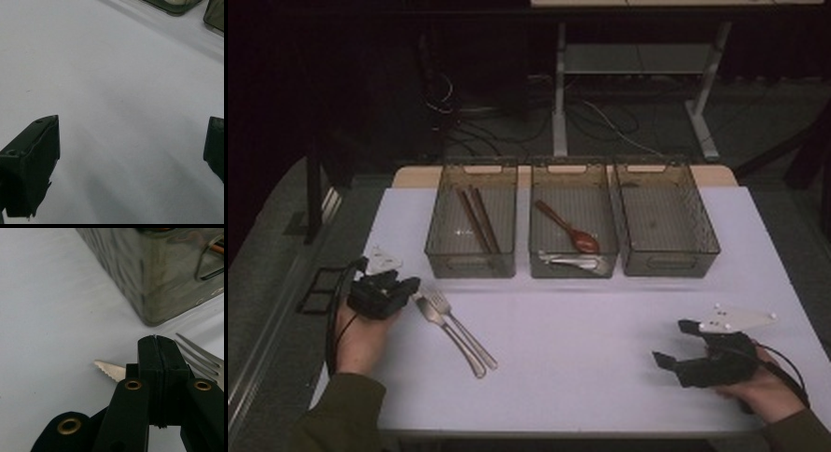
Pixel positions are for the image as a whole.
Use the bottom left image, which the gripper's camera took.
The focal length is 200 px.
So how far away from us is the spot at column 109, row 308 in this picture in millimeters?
169 millimeters
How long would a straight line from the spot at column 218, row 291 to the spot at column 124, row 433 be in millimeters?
144 millimeters
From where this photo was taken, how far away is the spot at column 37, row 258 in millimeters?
215 millimeters
